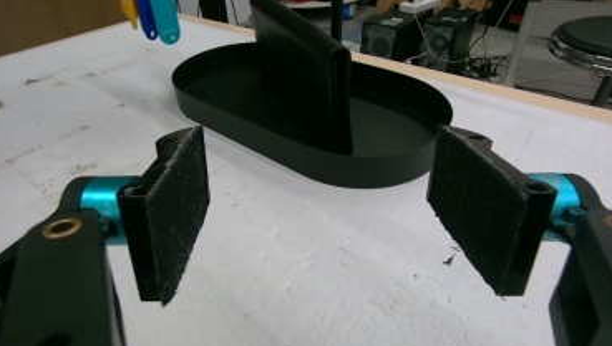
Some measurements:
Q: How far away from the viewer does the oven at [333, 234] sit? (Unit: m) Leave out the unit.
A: not in this picture
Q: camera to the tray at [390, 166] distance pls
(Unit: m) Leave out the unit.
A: 0.260
